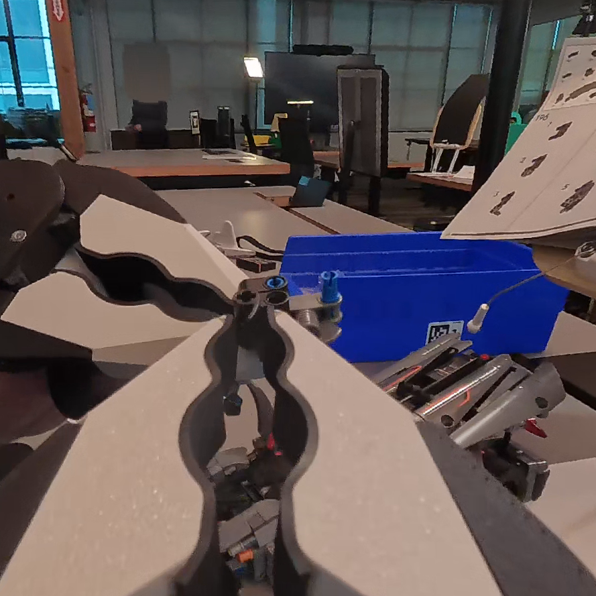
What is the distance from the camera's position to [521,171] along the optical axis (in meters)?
0.474

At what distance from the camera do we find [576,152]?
0.437 m

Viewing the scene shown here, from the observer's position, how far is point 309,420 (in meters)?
0.094

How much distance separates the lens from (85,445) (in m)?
0.083

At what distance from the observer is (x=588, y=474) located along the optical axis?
41.8 cm

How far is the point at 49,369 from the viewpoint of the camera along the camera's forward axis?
186 mm

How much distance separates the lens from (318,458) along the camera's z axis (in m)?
0.085

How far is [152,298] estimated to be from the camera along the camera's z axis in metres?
0.207

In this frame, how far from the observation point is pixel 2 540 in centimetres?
6.5
